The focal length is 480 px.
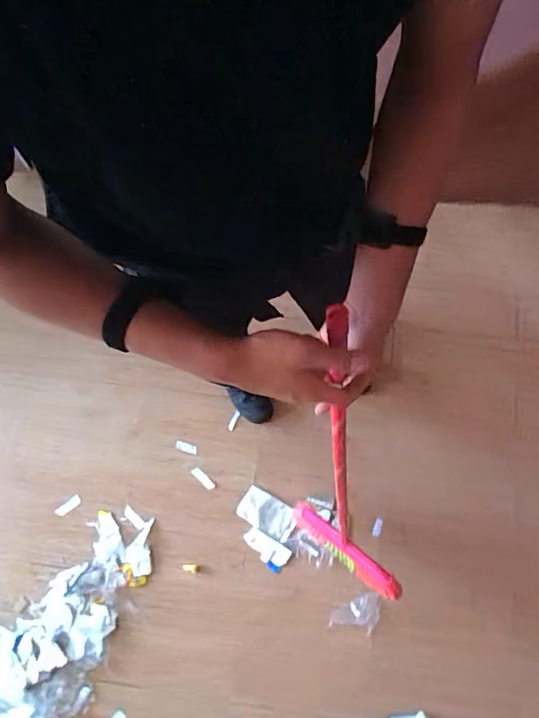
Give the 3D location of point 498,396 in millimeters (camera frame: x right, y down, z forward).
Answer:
(700, 116, 1462)

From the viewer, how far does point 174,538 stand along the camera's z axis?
141.4 cm

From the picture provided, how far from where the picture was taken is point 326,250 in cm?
54.7

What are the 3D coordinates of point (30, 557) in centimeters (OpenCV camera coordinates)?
(-72.9, 60.4, 145.5)

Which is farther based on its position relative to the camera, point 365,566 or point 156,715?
point 156,715

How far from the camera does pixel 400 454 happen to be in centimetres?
144.7

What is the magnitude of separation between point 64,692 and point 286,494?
2.600 ft

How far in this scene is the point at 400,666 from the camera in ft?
4.264

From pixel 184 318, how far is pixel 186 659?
1.256 meters

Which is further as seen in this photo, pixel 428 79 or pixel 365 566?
pixel 365 566

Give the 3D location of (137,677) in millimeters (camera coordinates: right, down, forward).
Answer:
(-366, 881, 1322)

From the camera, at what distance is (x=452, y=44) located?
44.1 cm

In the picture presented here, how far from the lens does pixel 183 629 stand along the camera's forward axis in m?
1.358

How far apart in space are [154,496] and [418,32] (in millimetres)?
1326

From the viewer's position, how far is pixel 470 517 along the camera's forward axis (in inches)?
55.25

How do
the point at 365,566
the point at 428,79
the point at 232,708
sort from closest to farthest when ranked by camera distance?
1. the point at 428,79
2. the point at 365,566
3. the point at 232,708

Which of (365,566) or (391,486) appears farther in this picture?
(391,486)

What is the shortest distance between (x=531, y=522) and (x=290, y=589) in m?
0.718

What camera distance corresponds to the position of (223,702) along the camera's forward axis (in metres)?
1.299

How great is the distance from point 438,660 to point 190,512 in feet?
2.628

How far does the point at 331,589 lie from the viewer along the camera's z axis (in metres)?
1.349

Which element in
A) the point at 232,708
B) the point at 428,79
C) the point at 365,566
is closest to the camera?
the point at 428,79

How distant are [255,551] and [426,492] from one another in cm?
53.6
